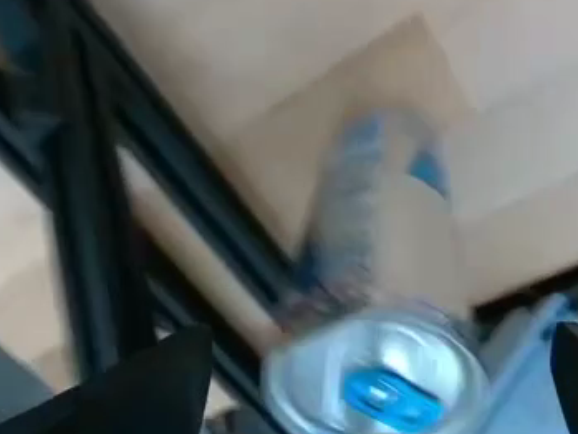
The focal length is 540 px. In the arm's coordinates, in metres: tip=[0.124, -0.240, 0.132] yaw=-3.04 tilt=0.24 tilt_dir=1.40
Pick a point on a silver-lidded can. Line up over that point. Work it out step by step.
Silver-lidded can: pixel (371, 381)
Where the gripper would land: (369, 178)
Gap right in the picture ≈ 0.001 m
Gap up in the picture ≈ -0.027 m
Picture right, in the arm's axes = (cos(yaw), sin(yaw)) = (cos(-3.04), sin(-3.04)) = (-0.995, -0.101)
Picture up, in the arm's axes = (-sin(yaw), cos(yaw)) = (0.101, -0.995)
Move = gap right × picture right + gap up × picture up = 0.001 × (-0.995, -0.101) + (-0.027) × (0.101, -0.995) = (-0.004, 0.027) m
Goal = tip + move = (0.124, -0.240) + (-0.004, 0.027) = (0.120, -0.213) m
Distance to move = √((-0.004)² + 0.027²) = 0.027 m
Lined up already (within 0.02 m)? 0.027 ≥ 0.02, so no
